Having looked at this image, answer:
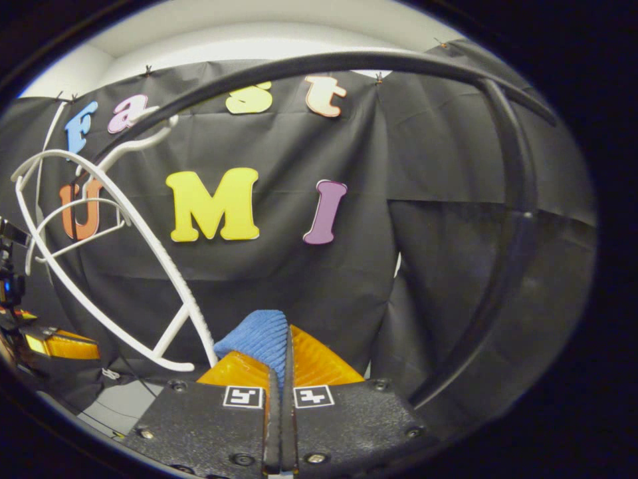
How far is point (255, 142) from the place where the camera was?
72.2 centimetres

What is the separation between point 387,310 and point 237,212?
94.0 cm

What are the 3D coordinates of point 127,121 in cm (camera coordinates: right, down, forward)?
(-73.4, -57.6, 46.2)

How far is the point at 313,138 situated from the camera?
79.3cm

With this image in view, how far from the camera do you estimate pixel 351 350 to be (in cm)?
115.7

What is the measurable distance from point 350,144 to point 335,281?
70.9cm

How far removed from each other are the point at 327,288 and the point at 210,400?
0.975 metres

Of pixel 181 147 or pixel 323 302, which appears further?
pixel 323 302

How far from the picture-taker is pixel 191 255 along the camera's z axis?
29.56 inches

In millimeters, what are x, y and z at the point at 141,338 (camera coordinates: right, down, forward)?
(-812, 550, 640)

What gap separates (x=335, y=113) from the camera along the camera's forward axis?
78.3cm

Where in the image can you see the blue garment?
[258, 336]

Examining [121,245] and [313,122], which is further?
[313,122]

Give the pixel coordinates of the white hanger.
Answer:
(118, 267)

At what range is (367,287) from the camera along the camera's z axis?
104.7 cm

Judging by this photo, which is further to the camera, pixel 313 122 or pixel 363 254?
pixel 363 254

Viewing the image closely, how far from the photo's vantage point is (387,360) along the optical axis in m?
0.984

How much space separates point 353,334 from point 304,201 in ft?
2.875

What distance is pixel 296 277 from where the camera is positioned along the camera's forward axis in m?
0.931
